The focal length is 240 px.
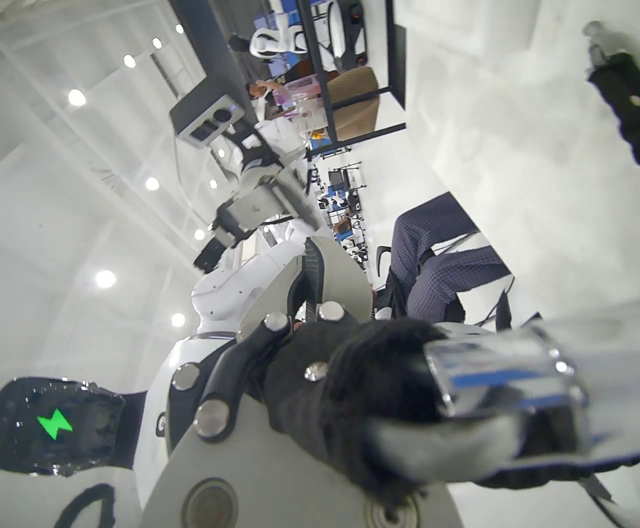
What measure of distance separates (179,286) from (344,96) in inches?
181.80

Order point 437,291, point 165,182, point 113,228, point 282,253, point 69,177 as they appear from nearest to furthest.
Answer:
point 282,253 → point 437,291 → point 69,177 → point 113,228 → point 165,182

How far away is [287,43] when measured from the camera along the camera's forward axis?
7.029 feet

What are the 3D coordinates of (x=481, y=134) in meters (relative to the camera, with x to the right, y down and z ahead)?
(0.207, -0.146, 0.269)

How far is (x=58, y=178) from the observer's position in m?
3.175

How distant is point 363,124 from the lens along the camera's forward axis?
111.7 centimetres

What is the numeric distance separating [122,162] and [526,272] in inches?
212.77

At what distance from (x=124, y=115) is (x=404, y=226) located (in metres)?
5.409

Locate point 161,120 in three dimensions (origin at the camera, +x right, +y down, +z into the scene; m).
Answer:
(-3.106, -2.925, 4.981)

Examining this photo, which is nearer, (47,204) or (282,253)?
(282,253)

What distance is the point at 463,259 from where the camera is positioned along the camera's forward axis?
83.0 cm

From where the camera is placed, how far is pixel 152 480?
29.5 centimetres

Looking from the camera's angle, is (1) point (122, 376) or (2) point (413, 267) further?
(1) point (122, 376)

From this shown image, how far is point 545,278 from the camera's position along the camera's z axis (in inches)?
8.86

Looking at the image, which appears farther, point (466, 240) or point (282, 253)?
point (466, 240)

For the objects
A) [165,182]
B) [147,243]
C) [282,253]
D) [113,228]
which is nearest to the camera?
[282,253]

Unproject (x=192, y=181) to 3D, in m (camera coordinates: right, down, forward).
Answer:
(-2.729, -1.779, 5.626)

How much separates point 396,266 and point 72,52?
5.649m

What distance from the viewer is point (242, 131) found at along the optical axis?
0.269 meters

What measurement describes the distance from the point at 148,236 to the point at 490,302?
194.94 inches

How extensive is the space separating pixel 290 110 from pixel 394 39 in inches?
19.36

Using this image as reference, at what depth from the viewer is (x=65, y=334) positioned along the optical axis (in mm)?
2910

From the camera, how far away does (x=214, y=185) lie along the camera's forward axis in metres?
6.272
